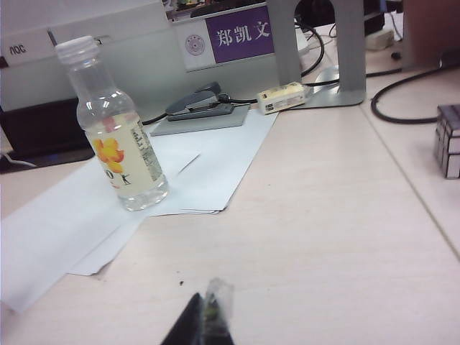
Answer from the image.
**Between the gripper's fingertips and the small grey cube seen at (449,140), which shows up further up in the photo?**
the small grey cube seen at (449,140)

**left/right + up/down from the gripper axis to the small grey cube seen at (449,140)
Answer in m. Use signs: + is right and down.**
(0.209, 0.056)

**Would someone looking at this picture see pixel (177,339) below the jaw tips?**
yes

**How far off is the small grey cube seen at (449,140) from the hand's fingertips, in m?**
0.312

